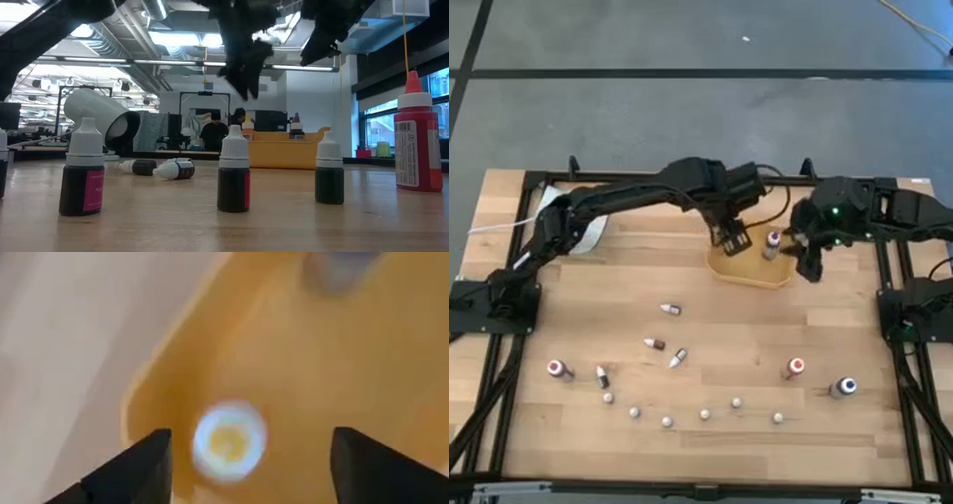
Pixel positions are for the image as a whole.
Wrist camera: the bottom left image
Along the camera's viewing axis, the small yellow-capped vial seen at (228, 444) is 16.3 cm out.
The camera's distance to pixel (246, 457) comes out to 16.6 cm.
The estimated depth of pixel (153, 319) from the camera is 26.8 cm.
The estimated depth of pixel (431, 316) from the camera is 25.8 cm.
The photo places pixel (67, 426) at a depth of 26.7 cm.
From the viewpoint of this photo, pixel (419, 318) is 25.8 cm away.
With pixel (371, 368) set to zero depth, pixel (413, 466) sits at -17.4 cm.
